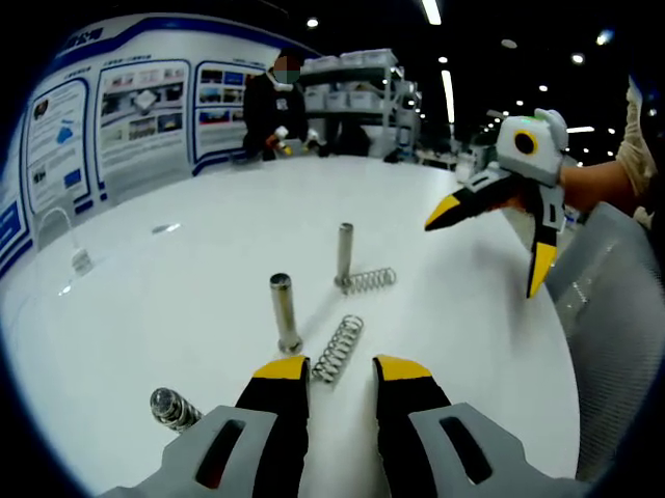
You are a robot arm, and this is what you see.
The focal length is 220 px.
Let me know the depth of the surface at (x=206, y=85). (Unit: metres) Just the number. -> 1.371
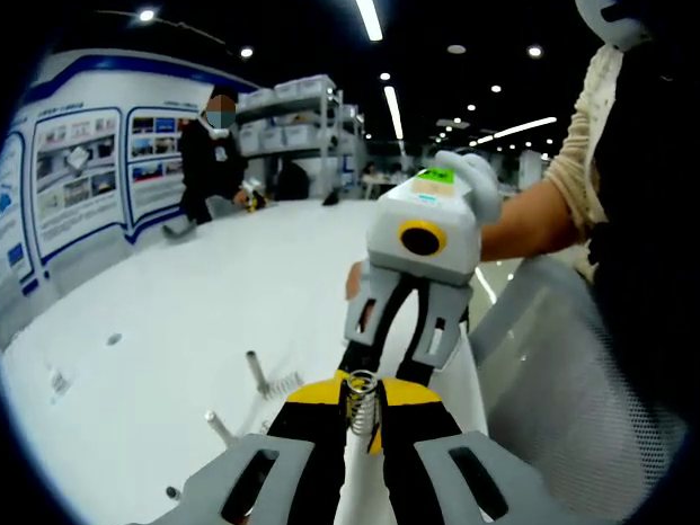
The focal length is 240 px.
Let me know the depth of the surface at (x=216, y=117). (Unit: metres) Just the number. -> 1.045
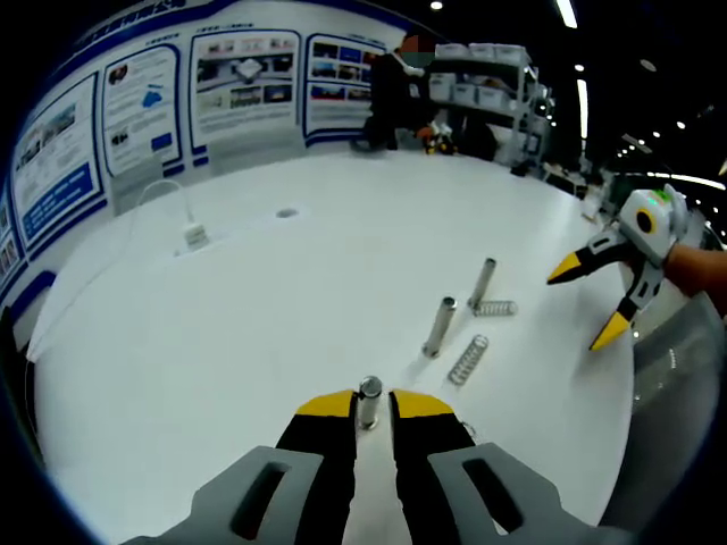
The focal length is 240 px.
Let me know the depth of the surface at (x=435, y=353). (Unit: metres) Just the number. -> 0.191
